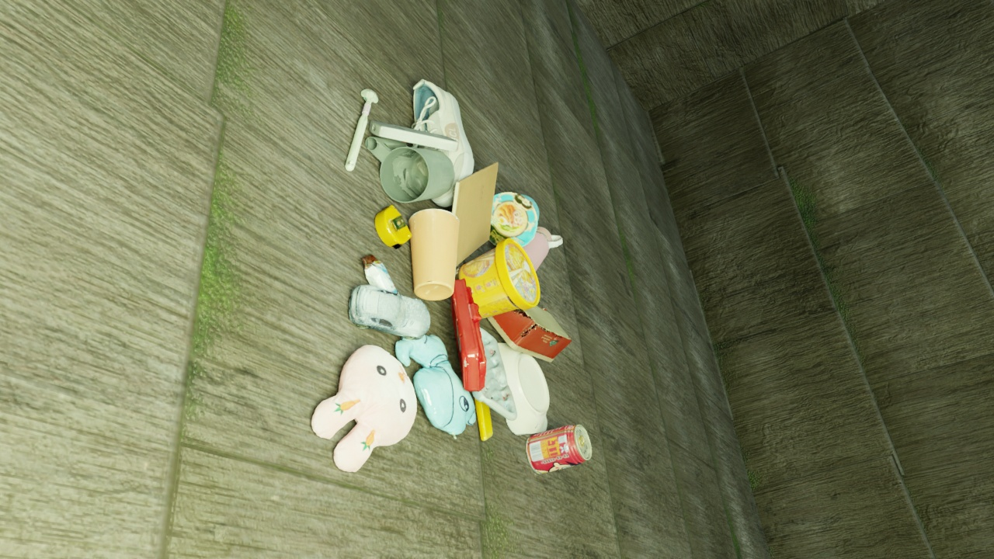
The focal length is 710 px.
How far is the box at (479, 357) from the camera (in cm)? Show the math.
Edges: (462, 279), (501, 414)
Physical span: about 20.8 cm
Span in the image = sqrt((501 - 462)^2 + (414 - 279)^2) = 141 px
Depth = focal length * physical span / span in the image = 710 * 20.8 / 141 = 104.7 cm
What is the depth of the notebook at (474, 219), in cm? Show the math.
Edges: (474, 172), (462, 262)
Physical span: about 15.5 cm
Span in the image = sqrt((474 - 462)^2 + (262 - 172)^2) = 91 px
Depth = focal length * physical span / span in the image = 710 * 15.5 / 91 = 120.9 cm
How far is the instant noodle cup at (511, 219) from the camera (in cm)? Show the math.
Edges: (522, 194), (522, 246)
Physical span: about 10.2 cm
Span in the image = 246 - 194 = 52 px
Depth = focal length * physical span / span in the image = 710 * 10.2 / 52 = 139.3 cm
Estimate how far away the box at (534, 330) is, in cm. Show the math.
Edges: (504, 313), (551, 361)
Physical span: about 12.0 cm
Span in the image = sqrt((551 - 504)^2 + (361 - 313)^2) = 67 px
Depth = focal length * physical span / span in the image = 710 * 12.0 / 67 = 127.2 cm
